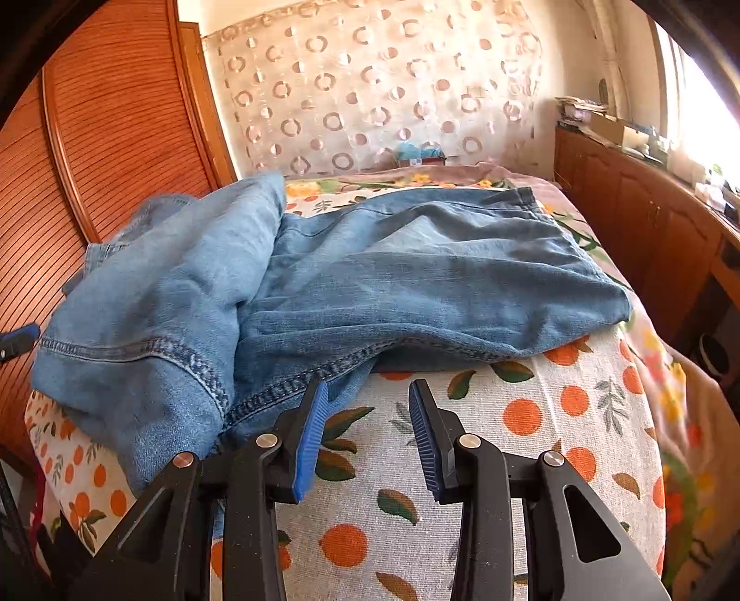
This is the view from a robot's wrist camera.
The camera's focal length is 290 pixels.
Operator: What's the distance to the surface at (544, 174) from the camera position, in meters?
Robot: 1.621
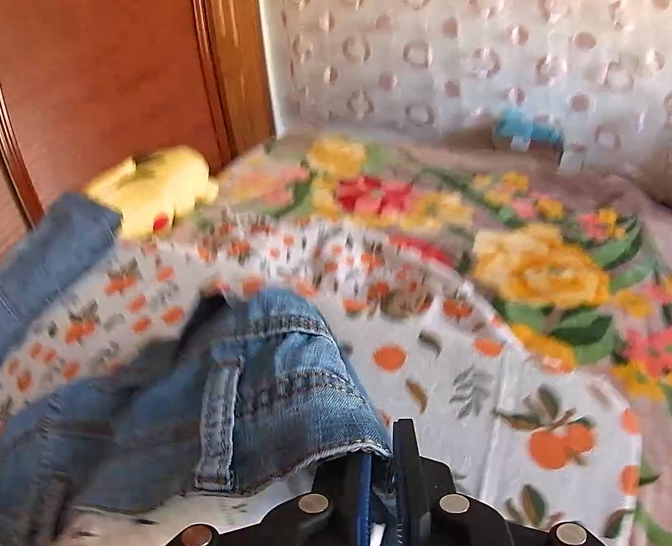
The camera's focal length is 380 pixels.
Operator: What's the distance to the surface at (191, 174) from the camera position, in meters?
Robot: 0.779
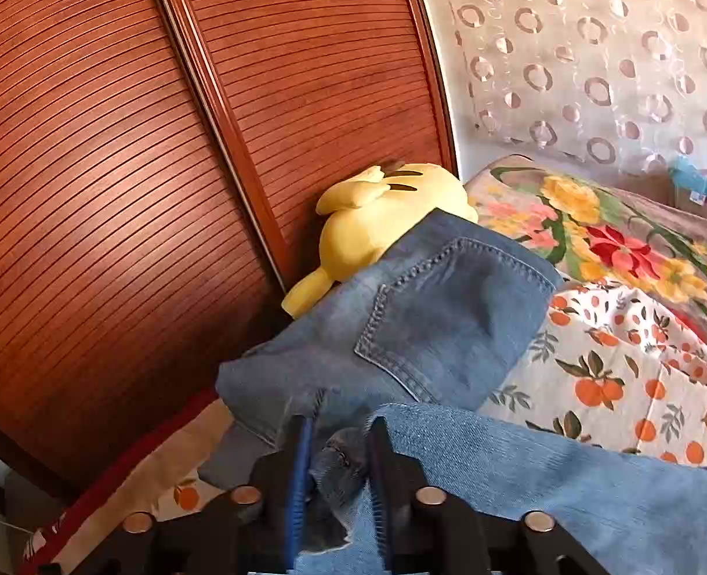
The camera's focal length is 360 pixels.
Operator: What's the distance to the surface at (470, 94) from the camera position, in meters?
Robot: 1.890
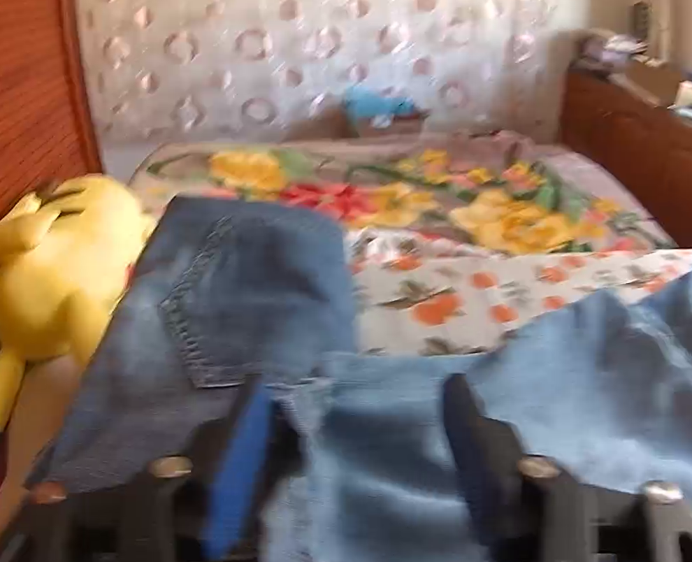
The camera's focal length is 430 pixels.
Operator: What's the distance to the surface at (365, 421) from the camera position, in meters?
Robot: 0.167
